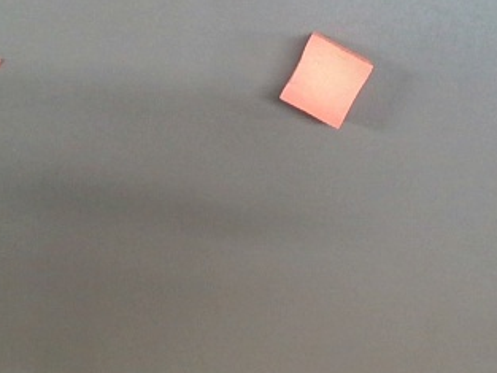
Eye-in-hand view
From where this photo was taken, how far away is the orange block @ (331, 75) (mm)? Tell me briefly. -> From where the picture was taken, the orange block @ (331, 75) is about 551 mm away.
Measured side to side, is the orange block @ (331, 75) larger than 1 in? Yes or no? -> Yes.
